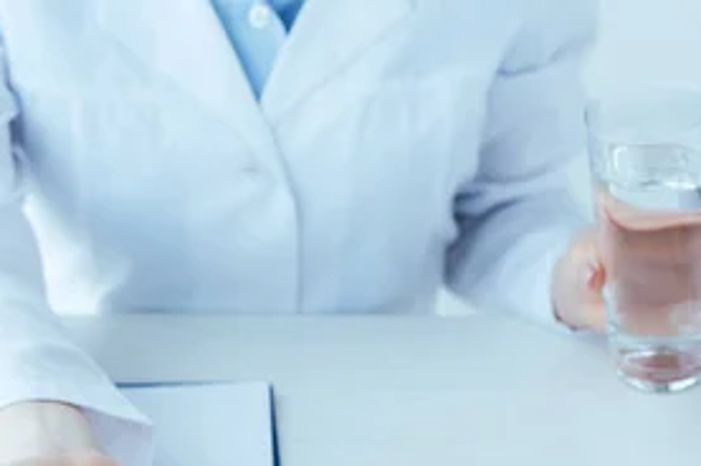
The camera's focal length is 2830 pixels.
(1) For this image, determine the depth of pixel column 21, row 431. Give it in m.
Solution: The z-distance from the camera to pixel column 21, row 431 is 1.37 metres.
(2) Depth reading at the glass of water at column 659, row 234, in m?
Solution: Relative to the camera, the glass of water at column 659, row 234 sits at a depth of 1.40 metres.
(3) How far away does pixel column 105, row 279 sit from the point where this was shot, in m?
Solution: The distance between the lens and pixel column 105, row 279 is 1.66 metres.
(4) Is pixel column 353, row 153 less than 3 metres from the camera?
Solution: Yes.
